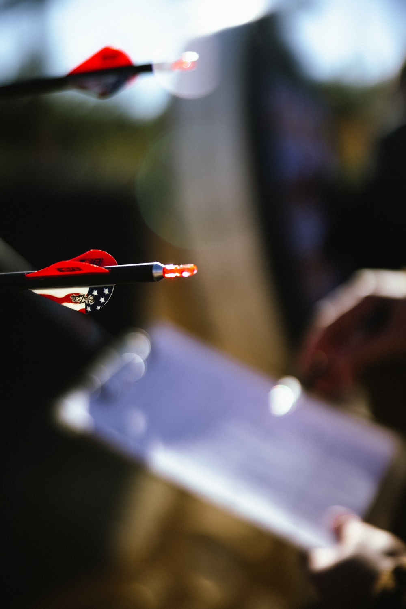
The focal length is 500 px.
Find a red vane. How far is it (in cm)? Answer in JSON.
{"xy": [68, 269], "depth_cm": 30.8}
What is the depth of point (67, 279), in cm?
30.3
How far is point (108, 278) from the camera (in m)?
0.295
